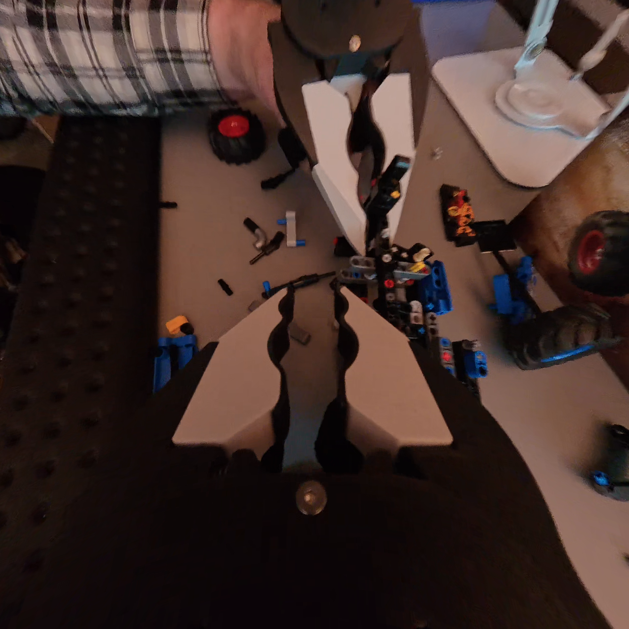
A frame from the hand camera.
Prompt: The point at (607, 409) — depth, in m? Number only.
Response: 0.186

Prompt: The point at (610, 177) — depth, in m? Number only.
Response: 0.166

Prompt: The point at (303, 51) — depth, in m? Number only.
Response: 0.144

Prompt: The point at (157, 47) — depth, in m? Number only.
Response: 0.214

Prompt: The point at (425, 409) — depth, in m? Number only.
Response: 0.070

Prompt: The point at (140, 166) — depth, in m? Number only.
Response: 0.248

